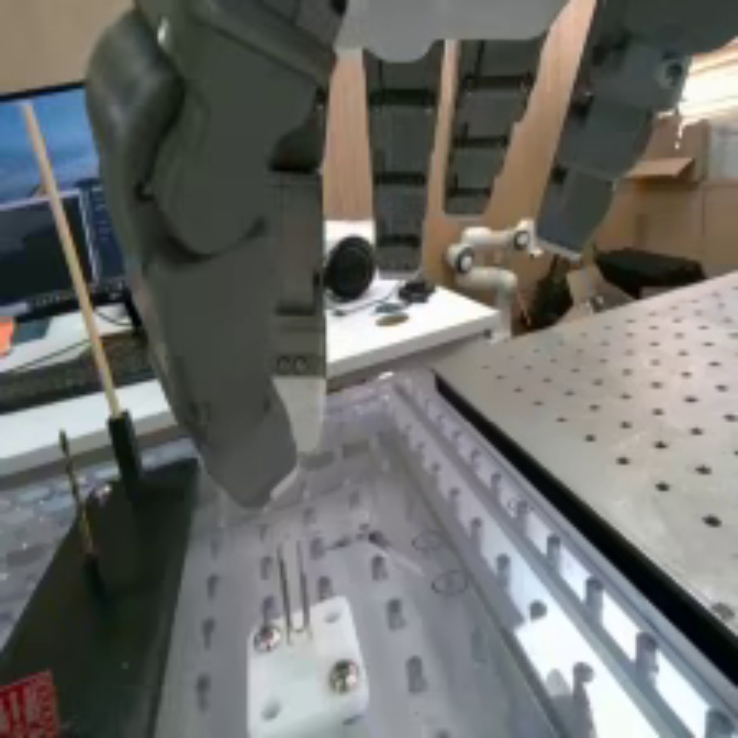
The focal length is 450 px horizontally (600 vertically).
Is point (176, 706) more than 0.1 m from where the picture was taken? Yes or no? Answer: yes
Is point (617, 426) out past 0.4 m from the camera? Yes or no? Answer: no
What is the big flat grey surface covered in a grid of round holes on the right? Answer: It looks like a perforated metal plate, like the top of an optical breadboard or workbench.
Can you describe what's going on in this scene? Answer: A dark grey robotic hand hangs over a clear, hole-patterned surface, with a fingertip above a small white block that has two thin metal pins sticking up. A black base with upright sticks stands on the left, and a perforated metal plate is on the right. Behind them are a white desk, a screen, a white robot arm and some cardboard boxes.
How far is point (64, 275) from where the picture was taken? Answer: 0.898 m
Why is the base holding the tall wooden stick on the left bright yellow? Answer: It isn't yellow; the base holding the wooden stick is black.
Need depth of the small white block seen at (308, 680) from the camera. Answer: 0.154 m
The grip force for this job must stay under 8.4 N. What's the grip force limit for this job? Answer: Under 8.4 N.
